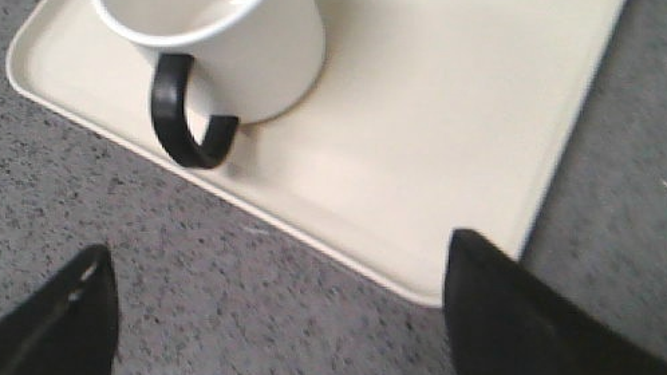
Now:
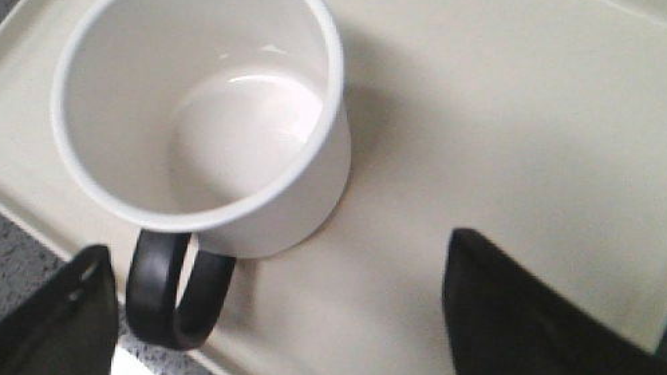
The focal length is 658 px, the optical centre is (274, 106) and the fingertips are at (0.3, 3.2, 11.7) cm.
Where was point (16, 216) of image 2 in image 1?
[75, 116]
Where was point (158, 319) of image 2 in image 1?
[176, 126]
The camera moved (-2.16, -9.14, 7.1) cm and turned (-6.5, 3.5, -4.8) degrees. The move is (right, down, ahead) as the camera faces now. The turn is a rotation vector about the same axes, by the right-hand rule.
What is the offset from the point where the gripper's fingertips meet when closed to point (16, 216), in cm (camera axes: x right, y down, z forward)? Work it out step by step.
Same point in image 1: (75, 116)
Lens distortion: small
With the camera's turn undone = (75, 116) rotated by (6.5, -3.5, 4.8) degrees = (32, 22)
Disparity in y = 22 - 216 = -194 px
Pixels from centre = 22 - 106 = -84 px
Depth = (focal length * move down - pixels from centre * move ahead) / disparity = (658 * (-9.14) - (-84) * 7.1) / (-194) = (-6014.12 - (-596.4)) / (-194) = -5417.72 / (-194) = 27.9 cm
Right of the camera ≈ -10.8 cm
Down from the camera ≈ 4.6 cm
Offset = (right, down, depth) - fingertips = (-10.8, 4.6, 27.9) - (0.3, 3.2, 11.7) = (-11.1, 1.4, 16.2) cm
Between the fingers? no
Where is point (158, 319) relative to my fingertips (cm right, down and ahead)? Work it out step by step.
Same point in image 1: (176, 126)
Lens distortion: small
With the camera's turn undone = (176, 126) rotated by (6.5, -3.5, 4.8) degrees = (136, 41)
Disparity in y = 41 - 319 = -278 px
Pixels from centre = 41 - 106 = -65 px
Depth = (focal length * move down - pixels from centre * move ahead) / disparity = (658 * (-9.14) - (-65) * 7.1) / (-278) = (-6014.12 - (-461.5)) / (-278) = -5552.62 / (-278) = 20.0 cm
Right of the camera = (x - centre x) * depth / focal length = (158 - 274) * 20.0 / 658 = -3.5 cm
Down from the camera = (y - centre y) * depth / focal length = (319 - 106) * 20.0 / 658 = 6.5 cm
Offset = (right, down, depth) - fingertips = (-3.5, 6.5, 20.0) - (0.3, 3.2, 11.7) = (-3.8, 3.3, 8.3) cm
Between the fingers? no
